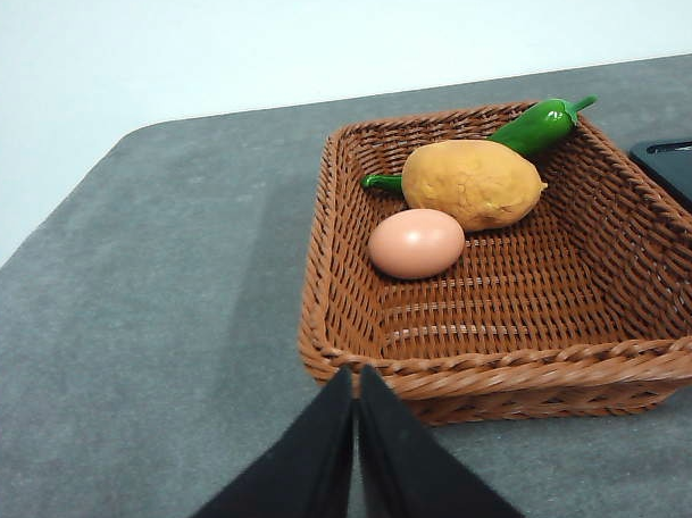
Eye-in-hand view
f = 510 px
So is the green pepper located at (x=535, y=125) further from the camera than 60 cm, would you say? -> no
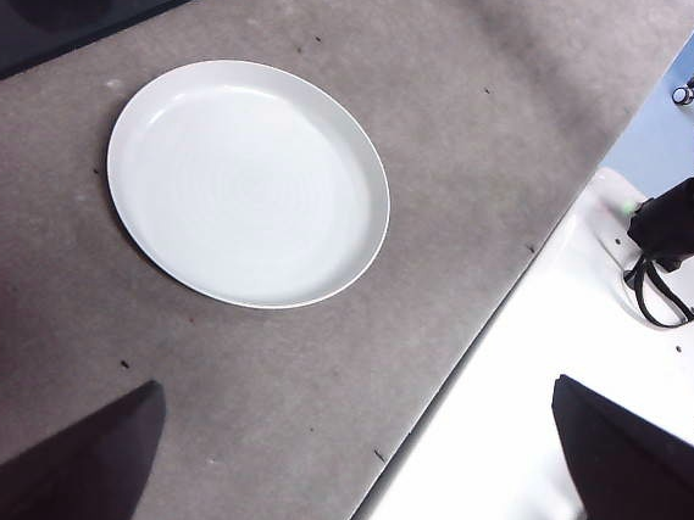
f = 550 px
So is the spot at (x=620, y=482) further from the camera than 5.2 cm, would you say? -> yes
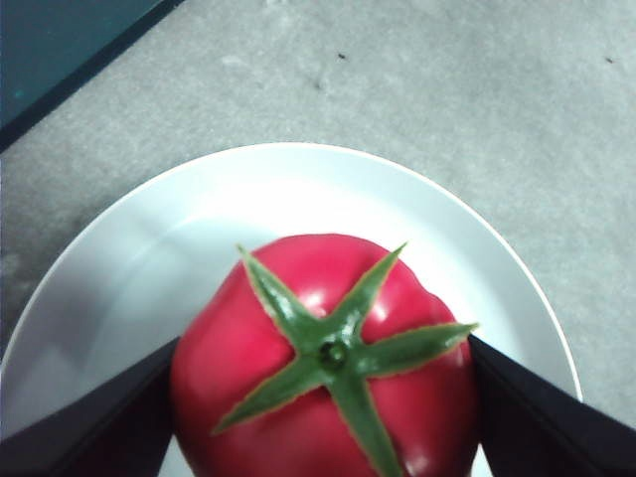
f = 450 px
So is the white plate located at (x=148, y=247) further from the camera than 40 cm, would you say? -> no
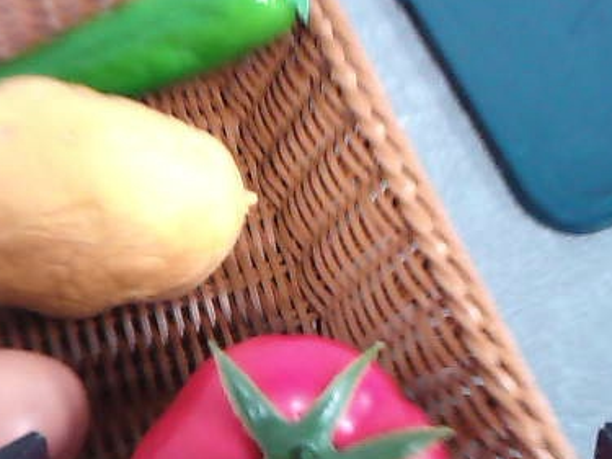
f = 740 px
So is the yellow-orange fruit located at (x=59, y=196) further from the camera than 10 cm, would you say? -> yes
